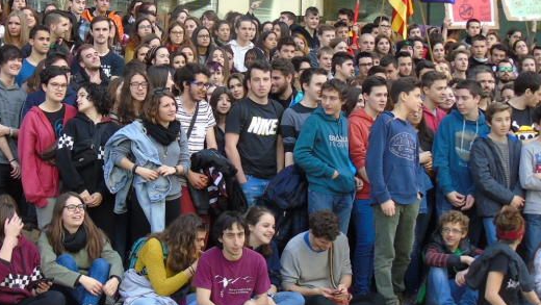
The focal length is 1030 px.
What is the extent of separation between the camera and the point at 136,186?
861cm

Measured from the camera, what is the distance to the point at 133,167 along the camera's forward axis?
8.52m

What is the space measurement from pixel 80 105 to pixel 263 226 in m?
1.96

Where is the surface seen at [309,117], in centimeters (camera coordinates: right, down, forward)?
(34, -31, 898)

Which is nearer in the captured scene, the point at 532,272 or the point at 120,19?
the point at 532,272

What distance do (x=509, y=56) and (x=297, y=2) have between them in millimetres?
6364

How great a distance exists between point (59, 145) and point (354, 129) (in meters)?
2.66

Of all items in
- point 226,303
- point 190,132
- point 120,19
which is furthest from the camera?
point 120,19

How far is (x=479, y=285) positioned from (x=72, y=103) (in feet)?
12.7

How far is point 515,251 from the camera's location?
29.2ft

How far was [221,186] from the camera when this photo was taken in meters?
8.87

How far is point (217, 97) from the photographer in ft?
32.2

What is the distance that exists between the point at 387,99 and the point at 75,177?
316cm

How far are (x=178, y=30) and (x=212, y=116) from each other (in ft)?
9.12

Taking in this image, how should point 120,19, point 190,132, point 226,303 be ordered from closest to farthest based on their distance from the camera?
1. point 226,303
2. point 190,132
3. point 120,19

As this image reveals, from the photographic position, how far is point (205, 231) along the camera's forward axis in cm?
852

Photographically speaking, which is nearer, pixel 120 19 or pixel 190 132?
pixel 190 132

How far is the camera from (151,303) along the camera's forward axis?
26.1ft

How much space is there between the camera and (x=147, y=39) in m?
11.1

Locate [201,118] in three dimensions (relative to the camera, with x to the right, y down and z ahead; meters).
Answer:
(-0.63, -0.31, 9.36)

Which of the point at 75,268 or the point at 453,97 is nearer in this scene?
the point at 75,268

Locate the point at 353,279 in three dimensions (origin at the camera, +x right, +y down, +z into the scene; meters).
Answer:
(0.72, 1.10, 9.05)

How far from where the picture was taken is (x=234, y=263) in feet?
25.8
